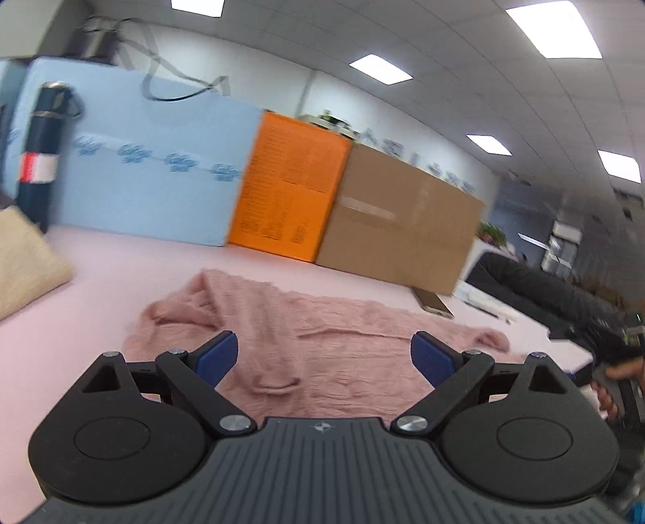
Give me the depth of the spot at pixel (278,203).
24.1 in or so.
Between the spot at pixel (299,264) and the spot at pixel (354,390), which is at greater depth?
The spot at pixel (299,264) is farther.
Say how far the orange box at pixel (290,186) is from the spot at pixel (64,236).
Approximately 17.9 in.
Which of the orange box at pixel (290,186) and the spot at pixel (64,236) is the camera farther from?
My answer is the orange box at pixel (290,186).
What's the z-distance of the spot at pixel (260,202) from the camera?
Close to 23.7 in.
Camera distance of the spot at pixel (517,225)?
Close to 207.0 in.
